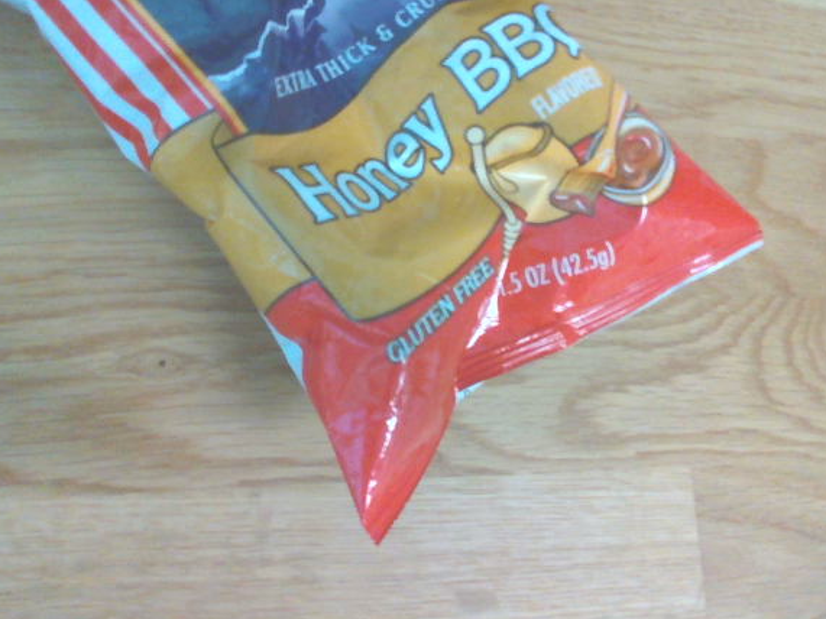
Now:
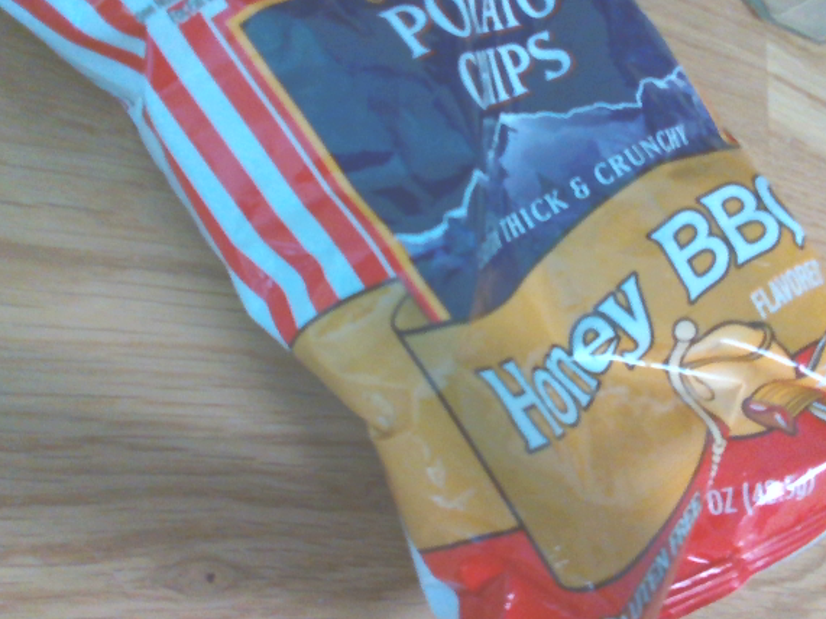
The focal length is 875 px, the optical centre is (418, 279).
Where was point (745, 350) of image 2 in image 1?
[529, 146]
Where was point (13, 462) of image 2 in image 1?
[2, 291]
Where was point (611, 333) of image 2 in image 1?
[415, 144]
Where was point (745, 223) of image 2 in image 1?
[524, 43]
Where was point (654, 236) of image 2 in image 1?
[446, 63]
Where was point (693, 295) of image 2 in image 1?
[481, 106]
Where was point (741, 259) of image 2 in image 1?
[521, 73]
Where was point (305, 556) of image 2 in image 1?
[235, 346]
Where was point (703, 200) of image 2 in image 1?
[486, 29]
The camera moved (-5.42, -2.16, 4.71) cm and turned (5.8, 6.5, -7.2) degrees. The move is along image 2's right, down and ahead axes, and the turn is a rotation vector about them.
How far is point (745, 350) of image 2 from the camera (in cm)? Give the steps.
Match in image 1: (529, 146)
Lens distortion: small
Corrected for the turn = (529, 146) rotated by (-5.8, -6.5, 7.2) degrees = (439, 245)
Parallax in x = 439 − 745 = -306 px
Pixels from centre = 439 − 418 = 21 px
Depth = (focal length × move right − pixels from centre × move ahead) / parallax = (875 × (-5.42) − 21 × 4.71) / (-306) = (-4742.5 − 98.91) / (-306) = -4841.41 / (-306) = 15.8 cm
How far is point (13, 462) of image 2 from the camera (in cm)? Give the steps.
Match in image 1: (2, 291)
Lens distortion: small
Corrected for the turn = (2, 291) rotated by (-5.8, -6.5, 7.2) degrees = (-133, 321)
Parallax in x = -133 − 13 = -146 px
Pixels from centre = -133 − 418 = -551 px
Depth = (focal length × move right − pixels from centre × move ahead) / parallax = (875 × (-5.42) − (-551) × 4.71) / (-146) = (-4742.5 − (-2595.21)) / (-146) = -2147.29 / (-146) = 14.7 cm
